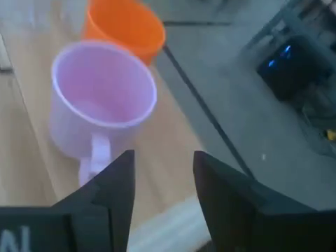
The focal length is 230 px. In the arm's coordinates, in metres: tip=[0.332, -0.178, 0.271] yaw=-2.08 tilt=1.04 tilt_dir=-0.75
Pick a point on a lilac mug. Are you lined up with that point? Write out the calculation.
Lilac mug: at (99, 98)
Going straight down, the gripper lands at: (71, 246)
Error right in the image ~ -0.020 m (measured parallel to the ground, though from here the point appears right of the landing spot)
Error up in the image ~ 0.115 m
Image right, in the arm's axes = (cos(yaw), sin(yaw)) = (cos(-2.08), sin(-2.08)) = (-0.487, -0.873)
Image up, in the arm's axes = (-sin(yaw), cos(yaw)) = (0.873, -0.487)
Move = error right * image right + error up * image up = -0.020 * (-0.487, -0.873) + 0.115 * (0.873, -0.487) = (0.110, -0.039) m
Goal = tip + move = (0.332, -0.178) + (0.110, -0.039) = (0.442, -0.217) m
Length of the move = sqrt(0.110**2 + (-0.039)**2) = 0.117 m
Lined up (within 0.02 m)? 0.117 >= 0.02, so no
